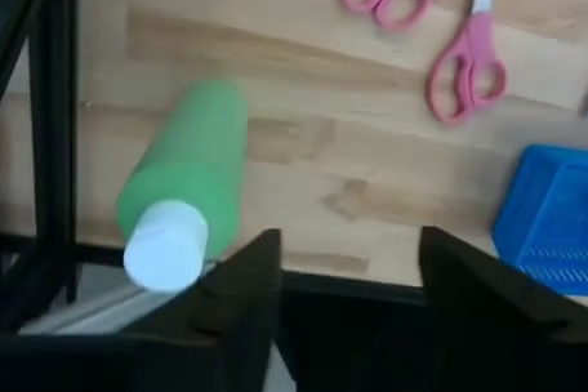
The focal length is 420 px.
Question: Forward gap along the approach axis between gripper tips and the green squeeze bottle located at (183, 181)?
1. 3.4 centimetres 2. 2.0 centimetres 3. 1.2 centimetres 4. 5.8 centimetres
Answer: 4. 5.8 centimetres

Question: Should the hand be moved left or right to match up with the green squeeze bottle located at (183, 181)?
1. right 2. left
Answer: 2. left

